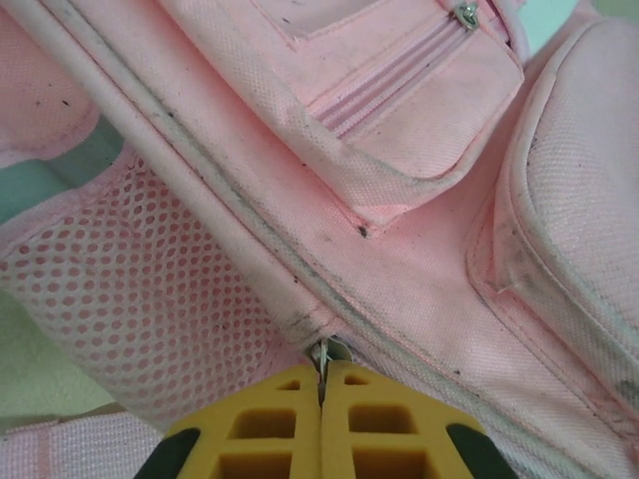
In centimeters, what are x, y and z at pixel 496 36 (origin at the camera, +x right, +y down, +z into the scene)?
(7.4, -8.2, 15.7)

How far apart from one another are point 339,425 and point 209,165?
62mm

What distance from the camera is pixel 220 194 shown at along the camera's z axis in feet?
0.297

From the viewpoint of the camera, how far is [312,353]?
9.0 cm

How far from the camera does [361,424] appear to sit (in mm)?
73

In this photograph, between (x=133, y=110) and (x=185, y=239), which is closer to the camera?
(x=133, y=110)

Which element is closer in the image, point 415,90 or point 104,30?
point 104,30

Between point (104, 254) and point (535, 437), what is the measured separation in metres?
0.127

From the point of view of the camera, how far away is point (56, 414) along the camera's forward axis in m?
0.122

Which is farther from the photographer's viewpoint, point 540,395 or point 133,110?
point 540,395

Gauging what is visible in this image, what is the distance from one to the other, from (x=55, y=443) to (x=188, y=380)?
5.7 centimetres

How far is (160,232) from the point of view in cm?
11.2

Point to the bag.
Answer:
[418,249]

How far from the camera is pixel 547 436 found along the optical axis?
0.348ft

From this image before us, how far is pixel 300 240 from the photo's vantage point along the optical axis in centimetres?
9.2

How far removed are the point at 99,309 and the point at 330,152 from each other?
71 mm

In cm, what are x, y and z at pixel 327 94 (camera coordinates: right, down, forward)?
(0.3, -3.9, 10.5)

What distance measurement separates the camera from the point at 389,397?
72 millimetres
